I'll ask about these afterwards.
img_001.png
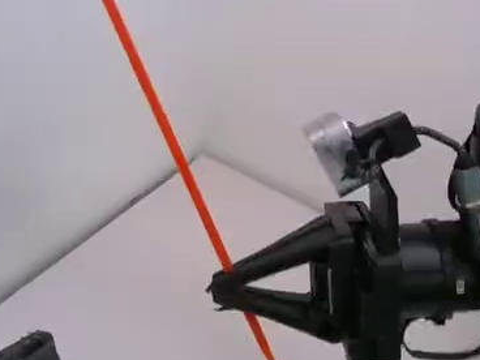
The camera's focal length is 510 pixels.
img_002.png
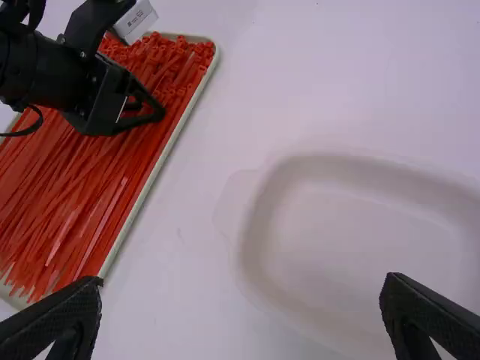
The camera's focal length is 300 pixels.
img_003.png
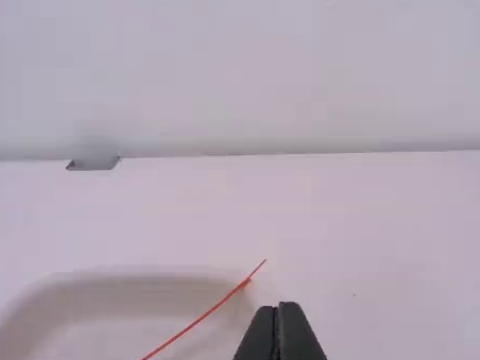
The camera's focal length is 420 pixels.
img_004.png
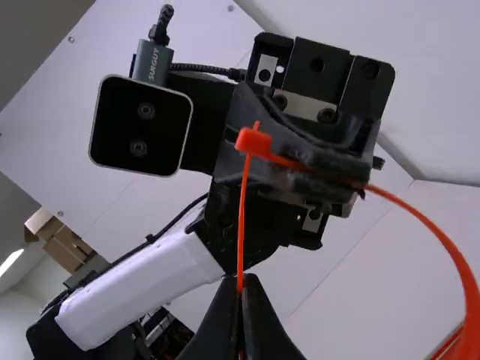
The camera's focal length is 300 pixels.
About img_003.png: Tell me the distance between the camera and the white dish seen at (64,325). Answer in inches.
13.4
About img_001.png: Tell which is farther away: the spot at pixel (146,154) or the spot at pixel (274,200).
spot at pixel (274,200)
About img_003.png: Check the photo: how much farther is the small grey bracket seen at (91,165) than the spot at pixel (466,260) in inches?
8.3
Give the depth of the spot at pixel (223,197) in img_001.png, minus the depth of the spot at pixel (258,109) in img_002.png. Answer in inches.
25.4
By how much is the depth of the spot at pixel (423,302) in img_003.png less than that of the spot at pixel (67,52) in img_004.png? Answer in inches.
17.7
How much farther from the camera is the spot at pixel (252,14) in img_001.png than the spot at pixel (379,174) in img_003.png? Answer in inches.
17.2
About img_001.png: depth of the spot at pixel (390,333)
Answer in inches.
10.3
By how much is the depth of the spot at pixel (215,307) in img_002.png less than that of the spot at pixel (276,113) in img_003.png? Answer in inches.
12.3
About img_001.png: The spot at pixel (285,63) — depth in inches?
38.1
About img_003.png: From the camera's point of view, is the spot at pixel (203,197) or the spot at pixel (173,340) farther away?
spot at pixel (203,197)
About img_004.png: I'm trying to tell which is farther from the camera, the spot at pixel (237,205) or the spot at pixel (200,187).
spot at pixel (200,187)
